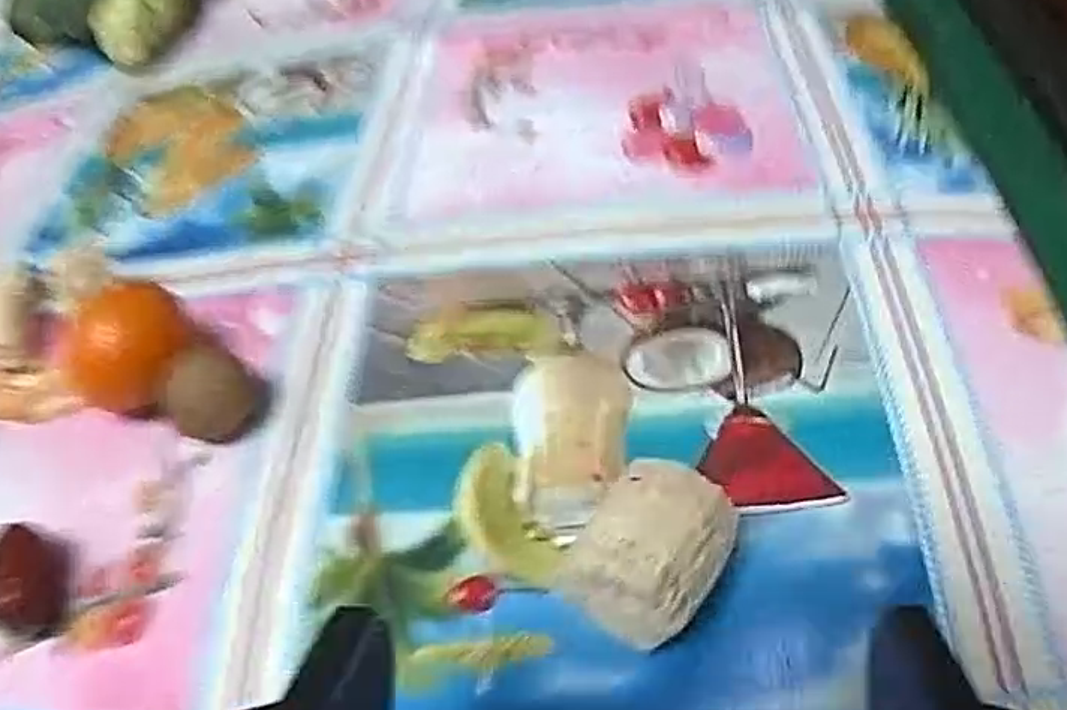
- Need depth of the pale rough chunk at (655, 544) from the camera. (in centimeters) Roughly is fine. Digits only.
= 15
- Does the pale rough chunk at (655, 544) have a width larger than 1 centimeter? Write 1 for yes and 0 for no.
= 1
